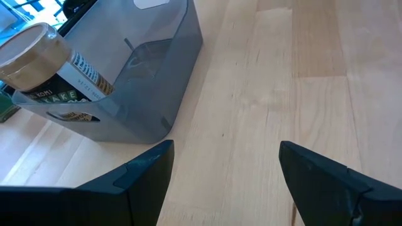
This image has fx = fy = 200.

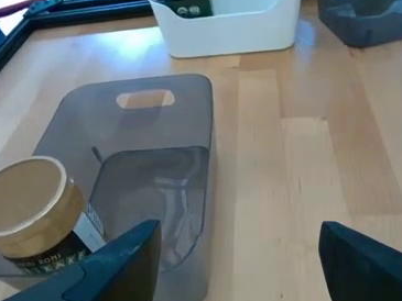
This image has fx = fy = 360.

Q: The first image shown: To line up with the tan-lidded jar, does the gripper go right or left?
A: left
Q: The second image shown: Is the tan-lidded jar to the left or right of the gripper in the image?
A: left
